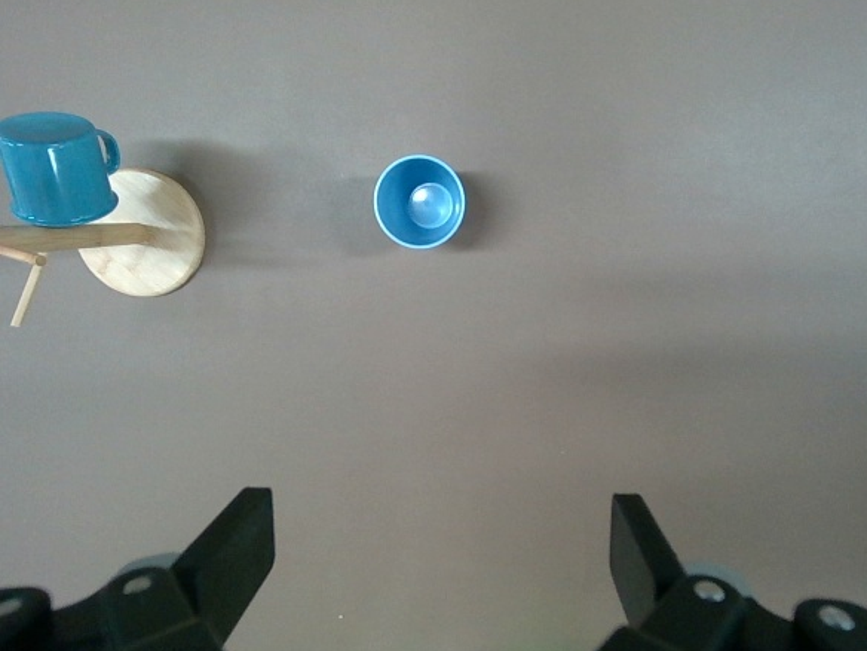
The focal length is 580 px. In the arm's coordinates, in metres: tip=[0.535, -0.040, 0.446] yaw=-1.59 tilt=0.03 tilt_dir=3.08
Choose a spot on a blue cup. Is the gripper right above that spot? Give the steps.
Blue cup: at (61, 161)
Going straight down, the gripper lands at: (470, 319)
Offset right in the picture ≈ -0.304 m
Offset up in the picture ≈ 0.149 m
Picture right, in the arm's axes = (cos(yaw), sin(yaw)) = (cos(-1.59), sin(-1.59)) = (-0.019, -1.000)
Picture up, in the arm's axes = (-sin(yaw), cos(yaw)) = (1.000, -0.019)
Move = offset right × picture right + offset up × picture up = -0.304 × (-0.019, -1.000) + 0.149 × (1.000, -0.019) = (0.155, 0.301) m
New position = tip + move = (0.535, -0.040) + (0.155, 0.301) = (0.690, 0.261) m
Distance to move = √(0.155² + 0.301²) = 0.339 m
Lined up (within 0.02 m)? 0.339 ≥ 0.02, so no
